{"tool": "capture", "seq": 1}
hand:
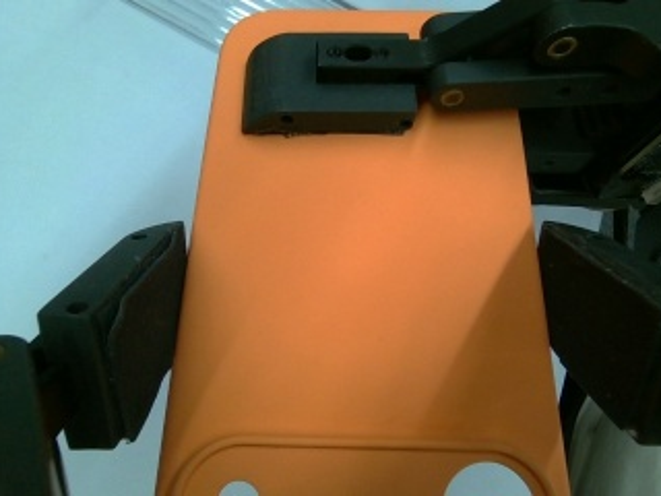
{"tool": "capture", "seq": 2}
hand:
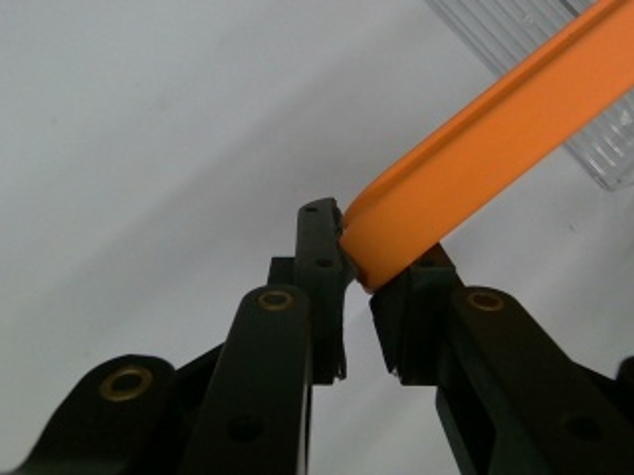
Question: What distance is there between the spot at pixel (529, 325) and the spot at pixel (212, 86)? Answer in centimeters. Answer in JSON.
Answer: {"answer_cm": 25.0}

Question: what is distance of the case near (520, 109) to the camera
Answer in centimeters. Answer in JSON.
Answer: {"answer_cm": 8.1}

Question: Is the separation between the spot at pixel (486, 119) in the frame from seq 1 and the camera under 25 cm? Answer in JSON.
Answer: {"answer": true}

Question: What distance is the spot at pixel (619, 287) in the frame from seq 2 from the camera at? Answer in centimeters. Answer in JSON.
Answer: {"answer_cm": 28.3}

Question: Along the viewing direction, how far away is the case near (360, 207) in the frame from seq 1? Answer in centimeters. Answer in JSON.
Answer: {"answer_cm": 9.1}

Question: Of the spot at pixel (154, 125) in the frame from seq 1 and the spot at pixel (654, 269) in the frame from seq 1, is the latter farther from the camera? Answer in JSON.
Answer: {"answer": false}

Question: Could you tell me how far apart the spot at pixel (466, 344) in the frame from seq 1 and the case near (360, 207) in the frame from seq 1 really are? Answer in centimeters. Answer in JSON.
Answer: {"answer_cm": 3.3}

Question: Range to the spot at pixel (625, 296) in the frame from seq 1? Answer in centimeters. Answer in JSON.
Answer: {"answer_cm": 6.9}

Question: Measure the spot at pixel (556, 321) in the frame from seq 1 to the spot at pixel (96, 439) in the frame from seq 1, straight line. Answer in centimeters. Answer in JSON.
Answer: {"answer_cm": 8.5}

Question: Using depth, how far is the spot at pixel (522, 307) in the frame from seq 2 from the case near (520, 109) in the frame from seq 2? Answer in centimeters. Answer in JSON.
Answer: {"answer_cm": 3.8}

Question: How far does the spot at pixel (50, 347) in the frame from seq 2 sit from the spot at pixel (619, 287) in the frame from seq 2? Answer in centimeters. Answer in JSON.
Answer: {"answer_cm": 35.7}

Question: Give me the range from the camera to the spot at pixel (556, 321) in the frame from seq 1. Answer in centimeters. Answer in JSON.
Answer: {"answer_cm": 8.8}

